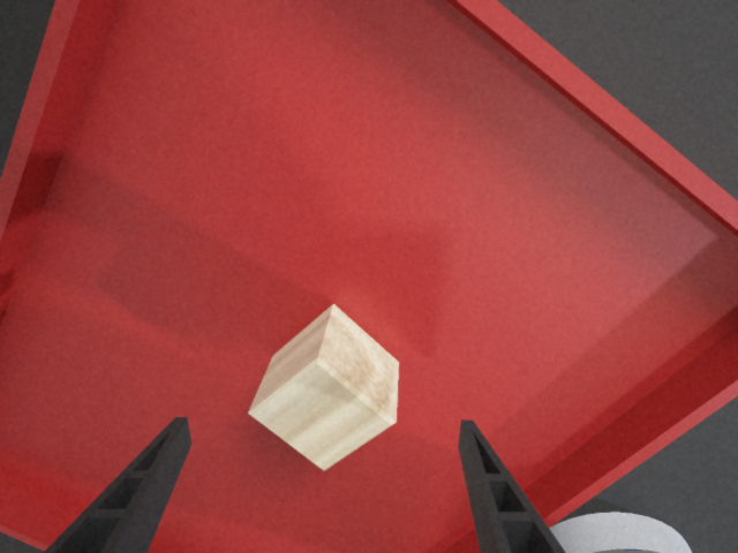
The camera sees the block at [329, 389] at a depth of 0.128 m.
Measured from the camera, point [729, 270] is 0.135 m away.
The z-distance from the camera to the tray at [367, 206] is 0.136 m.
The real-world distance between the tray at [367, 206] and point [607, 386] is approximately 0.098 m.
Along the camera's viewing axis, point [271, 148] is 0.130 m out.
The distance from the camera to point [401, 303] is 0.149 m.
